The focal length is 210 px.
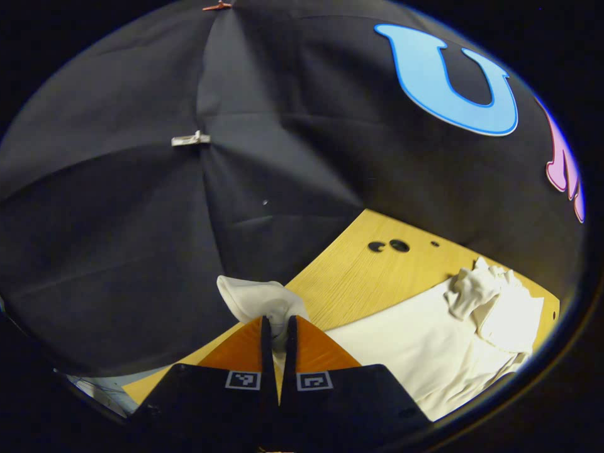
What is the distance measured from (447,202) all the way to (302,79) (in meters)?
0.487

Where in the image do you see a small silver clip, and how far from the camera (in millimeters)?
[189,138], 405 millimeters

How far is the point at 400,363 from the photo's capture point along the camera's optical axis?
190mm

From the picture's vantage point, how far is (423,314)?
0.268m

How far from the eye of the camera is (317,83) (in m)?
0.365

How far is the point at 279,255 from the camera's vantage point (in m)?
0.643

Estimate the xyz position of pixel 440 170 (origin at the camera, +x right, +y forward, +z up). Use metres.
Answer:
(0.313, 0.359, 0.144)

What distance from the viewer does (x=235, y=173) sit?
0.501 metres

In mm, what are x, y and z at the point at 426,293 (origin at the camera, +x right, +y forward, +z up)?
(241, 312, -141)

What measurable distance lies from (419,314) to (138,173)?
0.672 meters

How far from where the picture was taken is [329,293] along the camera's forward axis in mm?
316

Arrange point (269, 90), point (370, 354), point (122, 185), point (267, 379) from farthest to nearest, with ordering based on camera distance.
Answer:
point (269, 90) > point (122, 185) > point (370, 354) > point (267, 379)

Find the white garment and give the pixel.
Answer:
(433, 345)

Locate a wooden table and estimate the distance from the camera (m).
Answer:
(365,277), 0.352 m

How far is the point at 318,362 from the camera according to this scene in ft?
0.247

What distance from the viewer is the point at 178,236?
0.470 m

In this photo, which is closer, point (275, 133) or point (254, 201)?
point (275, 133)

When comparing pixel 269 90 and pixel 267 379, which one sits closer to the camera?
pixel 267 379

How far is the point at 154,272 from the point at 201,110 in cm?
52.0

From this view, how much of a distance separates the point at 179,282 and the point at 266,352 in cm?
55.4
